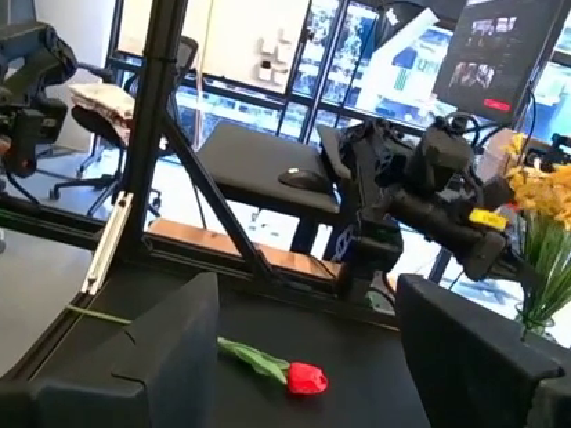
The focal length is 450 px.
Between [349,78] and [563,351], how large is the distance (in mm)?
3402

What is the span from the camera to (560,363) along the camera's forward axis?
0.215ft

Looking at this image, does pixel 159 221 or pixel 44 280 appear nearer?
pixel 159 221

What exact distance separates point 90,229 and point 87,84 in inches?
83.02

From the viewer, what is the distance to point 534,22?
0.952 m

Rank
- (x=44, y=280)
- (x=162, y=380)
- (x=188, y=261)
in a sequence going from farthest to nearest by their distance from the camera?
(x=44, y=280)
(x=188, y=261)
(x=162, y=380)

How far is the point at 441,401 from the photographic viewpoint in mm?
85

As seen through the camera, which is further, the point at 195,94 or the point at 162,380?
the point at 195,94

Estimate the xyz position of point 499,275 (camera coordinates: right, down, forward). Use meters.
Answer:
(0.252, 0.073, 0.532)

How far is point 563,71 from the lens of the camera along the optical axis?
3474 mm

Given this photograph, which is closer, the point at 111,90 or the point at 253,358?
the point at 253,358

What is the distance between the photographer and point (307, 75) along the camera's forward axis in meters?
3.232

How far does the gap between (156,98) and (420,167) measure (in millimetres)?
353

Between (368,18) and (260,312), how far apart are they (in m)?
3.016

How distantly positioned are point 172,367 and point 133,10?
3.211m

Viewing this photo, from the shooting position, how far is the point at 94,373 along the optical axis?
6.0cm

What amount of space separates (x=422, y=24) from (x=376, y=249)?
2812 mm

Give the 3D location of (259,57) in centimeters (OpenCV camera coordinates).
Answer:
(-18.0, -106.9, 305.3)

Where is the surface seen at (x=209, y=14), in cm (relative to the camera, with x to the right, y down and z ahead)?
(-49.6, -130.0, 290.3)

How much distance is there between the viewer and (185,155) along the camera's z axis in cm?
63.2

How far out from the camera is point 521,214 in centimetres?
54.6

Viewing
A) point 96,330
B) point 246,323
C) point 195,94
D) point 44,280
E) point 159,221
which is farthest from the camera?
point 195,94

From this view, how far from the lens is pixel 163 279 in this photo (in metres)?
0.660
